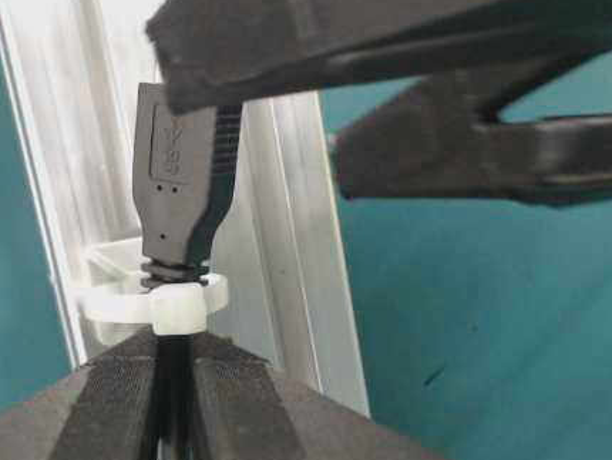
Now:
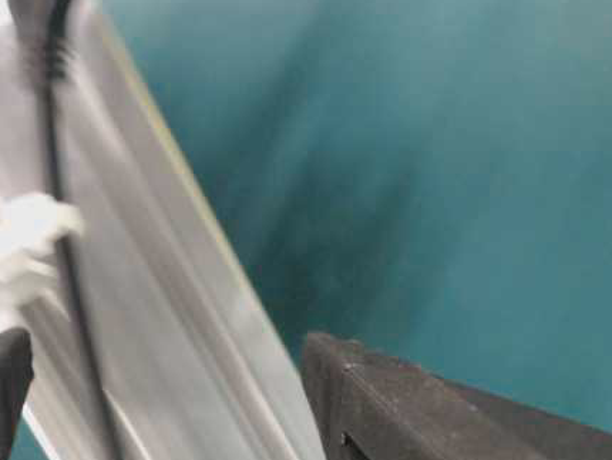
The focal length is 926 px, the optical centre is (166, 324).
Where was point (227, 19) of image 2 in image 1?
hidden
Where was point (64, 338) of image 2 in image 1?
hidden
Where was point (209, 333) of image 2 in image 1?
hidden
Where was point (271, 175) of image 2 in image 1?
[407, 271]
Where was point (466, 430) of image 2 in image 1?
on the gripper
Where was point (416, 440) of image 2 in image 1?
on the gripper
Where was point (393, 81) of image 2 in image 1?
[557, 214]
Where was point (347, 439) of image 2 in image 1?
on the gripper
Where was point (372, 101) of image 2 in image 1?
[530, 228]
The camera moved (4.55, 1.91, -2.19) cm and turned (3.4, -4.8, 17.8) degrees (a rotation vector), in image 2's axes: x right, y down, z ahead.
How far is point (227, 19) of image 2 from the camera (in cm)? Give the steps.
In image 1: hidden, so can't triangulate
Depth ≈ 24.0 cm
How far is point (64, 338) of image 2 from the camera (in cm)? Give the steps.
In image 1: hidden, so can't triangulate
Depth ≈ 21.4 cm
